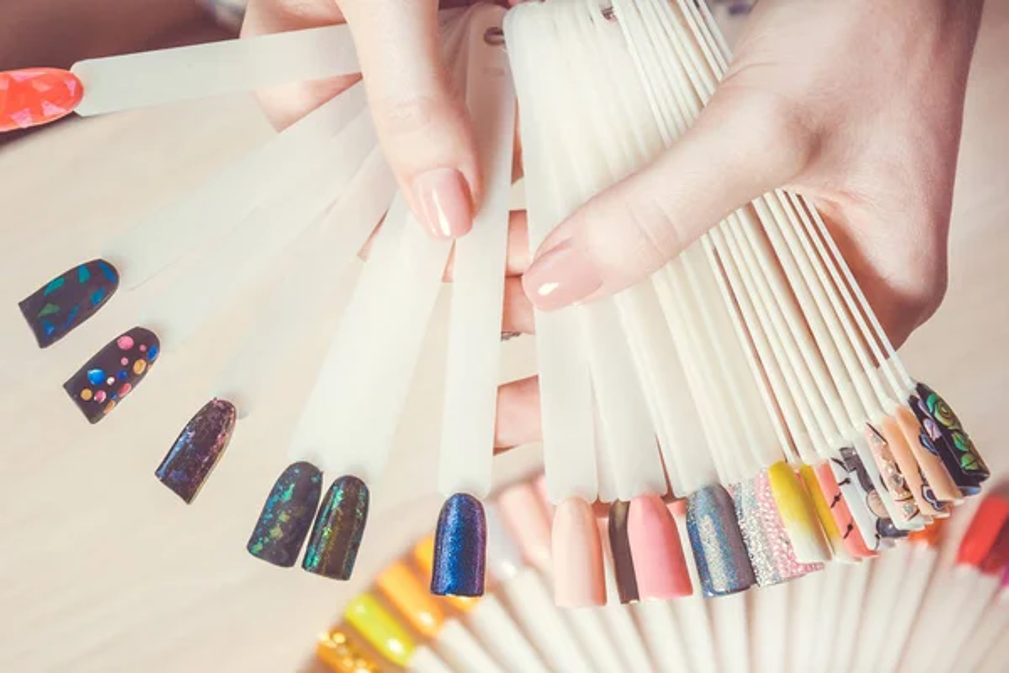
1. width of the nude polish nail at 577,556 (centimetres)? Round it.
1 centimetre
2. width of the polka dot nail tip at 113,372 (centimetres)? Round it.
1 centimetre
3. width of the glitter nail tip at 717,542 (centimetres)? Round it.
1 centimetre
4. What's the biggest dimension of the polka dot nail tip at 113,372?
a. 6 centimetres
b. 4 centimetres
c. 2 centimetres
c.
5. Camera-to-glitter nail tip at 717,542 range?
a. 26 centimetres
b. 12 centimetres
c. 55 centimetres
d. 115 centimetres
a.
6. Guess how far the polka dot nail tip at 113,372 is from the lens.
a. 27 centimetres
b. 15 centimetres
a.
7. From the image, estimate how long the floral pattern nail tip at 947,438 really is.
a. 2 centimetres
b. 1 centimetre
a.
